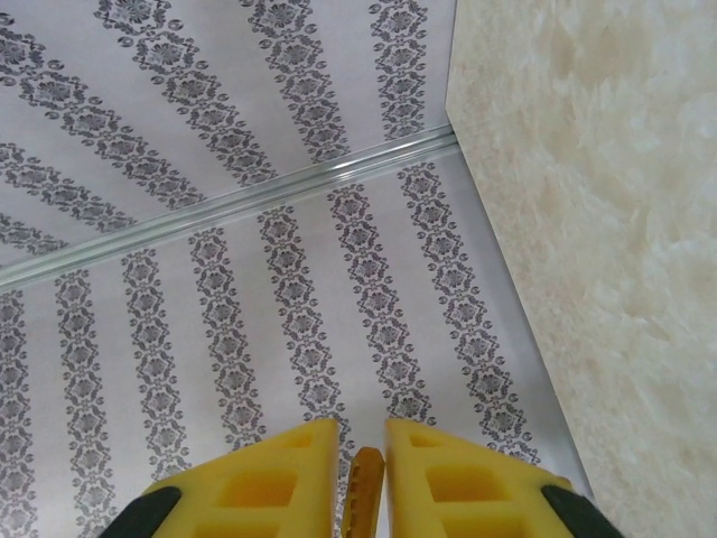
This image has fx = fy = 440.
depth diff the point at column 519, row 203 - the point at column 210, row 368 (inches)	-9.2
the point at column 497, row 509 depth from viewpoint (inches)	2.4
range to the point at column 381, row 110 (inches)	27.0
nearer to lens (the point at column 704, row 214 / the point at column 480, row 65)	point at column 704, row 214
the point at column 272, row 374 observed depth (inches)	29.1
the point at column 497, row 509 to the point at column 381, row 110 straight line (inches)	27.1
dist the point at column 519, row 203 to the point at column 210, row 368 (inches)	22.1
